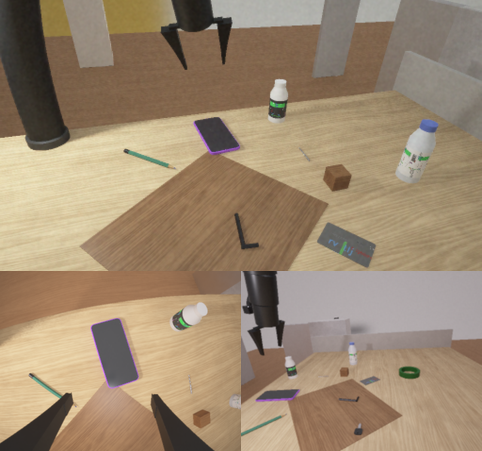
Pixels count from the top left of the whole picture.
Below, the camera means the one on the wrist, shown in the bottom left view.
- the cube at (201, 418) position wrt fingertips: Right 224mm, then down 183mm, then forward 153mm
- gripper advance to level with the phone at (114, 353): 207mm
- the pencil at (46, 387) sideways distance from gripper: Left 167mm
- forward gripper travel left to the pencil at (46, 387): 158mm
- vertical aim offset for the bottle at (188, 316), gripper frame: Up 75mm
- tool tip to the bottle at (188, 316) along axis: 184mm
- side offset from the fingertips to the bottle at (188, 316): Right 155mm
